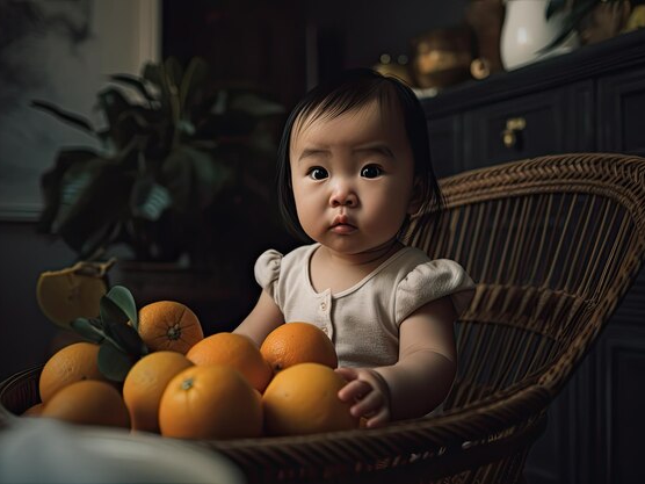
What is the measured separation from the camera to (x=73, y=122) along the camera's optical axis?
225 centimetres

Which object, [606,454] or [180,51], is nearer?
[606,454]

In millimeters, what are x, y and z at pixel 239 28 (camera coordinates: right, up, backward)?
(-372, 959, -3104)

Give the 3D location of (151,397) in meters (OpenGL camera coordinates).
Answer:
(-0.14, -0.13, -0.58)

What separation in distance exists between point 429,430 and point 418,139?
0.44 m

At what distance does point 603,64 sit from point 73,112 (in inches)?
88.6

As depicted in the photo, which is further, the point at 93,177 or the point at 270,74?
the point at 270,74

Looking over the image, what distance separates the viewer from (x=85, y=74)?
9.53 ft

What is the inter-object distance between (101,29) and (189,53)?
379 millimetres

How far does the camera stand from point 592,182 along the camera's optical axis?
35.8 inches

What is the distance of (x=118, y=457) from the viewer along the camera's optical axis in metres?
0.33

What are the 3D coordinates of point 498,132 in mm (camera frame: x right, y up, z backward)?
(395, 245, -1543)

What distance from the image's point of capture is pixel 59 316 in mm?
1805

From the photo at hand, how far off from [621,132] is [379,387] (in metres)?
0.86

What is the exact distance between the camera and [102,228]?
2114 millimetres

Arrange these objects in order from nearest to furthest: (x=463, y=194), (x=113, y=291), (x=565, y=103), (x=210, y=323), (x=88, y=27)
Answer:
(x=113, y=291), (x=463, y=194), (x=565, y=103), (x=210, y=323), (x=88, y=27)

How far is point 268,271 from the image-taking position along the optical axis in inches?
38.5

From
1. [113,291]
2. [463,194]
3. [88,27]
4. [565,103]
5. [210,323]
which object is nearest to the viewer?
[113,291]

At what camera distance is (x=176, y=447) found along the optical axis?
1.12 ft

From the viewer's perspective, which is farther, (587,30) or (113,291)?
(587,30)

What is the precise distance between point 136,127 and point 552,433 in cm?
152

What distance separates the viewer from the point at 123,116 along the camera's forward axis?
215 centimetres

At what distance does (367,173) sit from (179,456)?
533 mm
